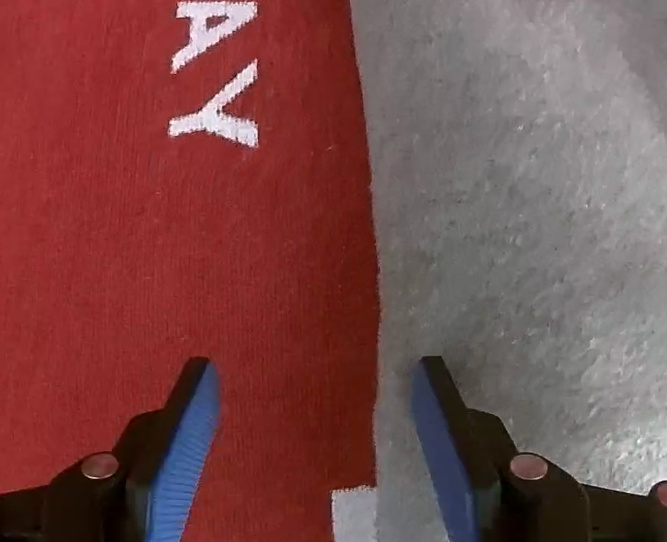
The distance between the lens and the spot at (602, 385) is 4.8 inches.
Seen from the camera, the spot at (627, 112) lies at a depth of 5.3 inches.
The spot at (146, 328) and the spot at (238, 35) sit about 4.5 inches from each other.
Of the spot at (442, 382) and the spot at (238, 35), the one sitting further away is the spot at (238, 35).
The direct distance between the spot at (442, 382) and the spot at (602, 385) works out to 2.0 inches.
